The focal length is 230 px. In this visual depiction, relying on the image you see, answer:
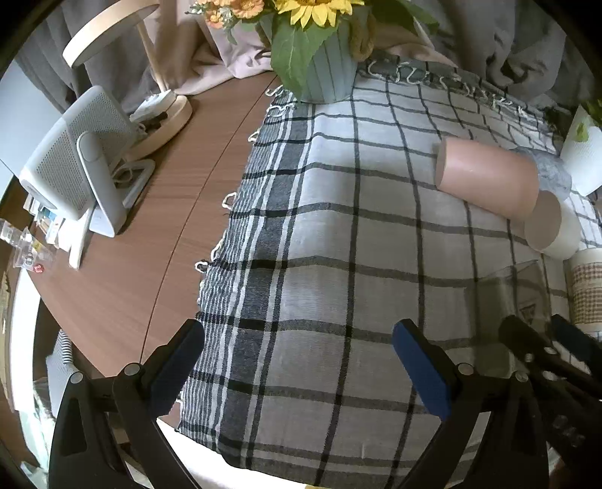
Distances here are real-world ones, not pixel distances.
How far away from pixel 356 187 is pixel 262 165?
0.364 feet

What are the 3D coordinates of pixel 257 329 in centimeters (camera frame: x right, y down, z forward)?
(-3.4, 6.0, 18.0)

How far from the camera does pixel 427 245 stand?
185mm

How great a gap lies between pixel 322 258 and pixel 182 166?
24.8cm

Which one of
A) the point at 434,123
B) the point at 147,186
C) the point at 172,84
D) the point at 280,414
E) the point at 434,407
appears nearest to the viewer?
the point at 434,407

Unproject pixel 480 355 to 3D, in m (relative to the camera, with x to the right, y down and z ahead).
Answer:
(0.157, 0.086, 0.138)

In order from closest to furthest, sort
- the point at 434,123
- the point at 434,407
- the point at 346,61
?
the point at 434,407, the point at 346,61, the point at 434,123

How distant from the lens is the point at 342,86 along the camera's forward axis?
26.9 centimetres

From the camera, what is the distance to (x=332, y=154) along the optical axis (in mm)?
241

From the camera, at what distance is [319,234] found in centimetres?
20.3

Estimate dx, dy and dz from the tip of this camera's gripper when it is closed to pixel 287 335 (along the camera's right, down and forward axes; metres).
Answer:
(-0.008, 0.029, 0.044)

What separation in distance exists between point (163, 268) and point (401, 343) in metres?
0.23

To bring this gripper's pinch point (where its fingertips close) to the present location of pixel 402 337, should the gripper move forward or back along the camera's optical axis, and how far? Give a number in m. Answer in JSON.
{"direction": "back", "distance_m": 0.033}

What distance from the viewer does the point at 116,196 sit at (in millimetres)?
223

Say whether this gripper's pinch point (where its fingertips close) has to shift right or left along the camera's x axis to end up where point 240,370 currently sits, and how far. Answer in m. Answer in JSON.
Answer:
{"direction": "left", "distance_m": 0.047}

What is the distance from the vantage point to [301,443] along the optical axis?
0.447ft

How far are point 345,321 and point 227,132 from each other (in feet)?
1.00

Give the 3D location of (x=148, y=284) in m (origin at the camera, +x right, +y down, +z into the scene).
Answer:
(-0.168, 0.033, 0.218)

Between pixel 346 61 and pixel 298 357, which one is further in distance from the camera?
pixel 346 61

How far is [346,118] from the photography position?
268 mm

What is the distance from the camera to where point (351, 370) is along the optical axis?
15.6cm

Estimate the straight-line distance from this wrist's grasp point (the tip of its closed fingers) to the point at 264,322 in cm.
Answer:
6.1

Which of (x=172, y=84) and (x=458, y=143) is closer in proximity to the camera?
(x=458, y=143)

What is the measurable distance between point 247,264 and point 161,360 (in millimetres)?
137

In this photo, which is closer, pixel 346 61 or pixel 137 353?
pixel 137 353

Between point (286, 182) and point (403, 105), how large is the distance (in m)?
0.24

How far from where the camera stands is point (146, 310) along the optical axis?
0.21 meters
